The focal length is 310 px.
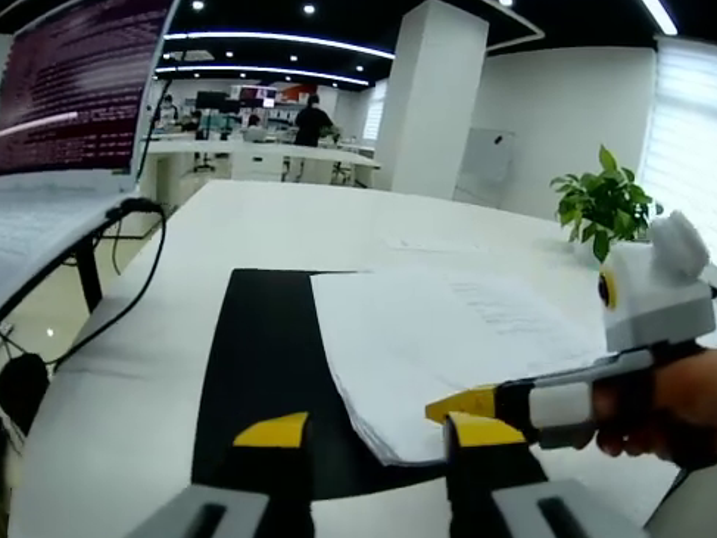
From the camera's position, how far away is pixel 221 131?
15.400 feet

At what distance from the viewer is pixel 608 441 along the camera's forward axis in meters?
0.12

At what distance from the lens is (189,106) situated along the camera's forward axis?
509.6cm

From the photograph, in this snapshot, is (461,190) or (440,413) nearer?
(440,413)

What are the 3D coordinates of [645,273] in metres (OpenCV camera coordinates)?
(0.150, 0.001, 0.110)

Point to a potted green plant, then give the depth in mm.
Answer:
(608, 211), 688 mm

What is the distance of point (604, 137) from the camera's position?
6.303 ft

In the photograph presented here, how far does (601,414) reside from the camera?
0.342ft

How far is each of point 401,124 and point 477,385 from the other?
2844 mm

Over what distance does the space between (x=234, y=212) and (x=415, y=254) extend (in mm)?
401

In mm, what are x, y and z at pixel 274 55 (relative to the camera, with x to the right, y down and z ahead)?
(-1837, -4472, 5214)

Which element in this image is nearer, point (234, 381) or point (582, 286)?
point (234, 381)

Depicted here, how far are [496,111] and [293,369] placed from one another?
401.8 centimetres

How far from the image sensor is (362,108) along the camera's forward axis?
6.14 m

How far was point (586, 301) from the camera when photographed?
0.49m

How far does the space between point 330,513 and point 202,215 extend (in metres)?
0.62

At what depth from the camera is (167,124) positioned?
4382mm

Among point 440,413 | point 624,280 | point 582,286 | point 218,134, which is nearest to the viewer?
point 624,280
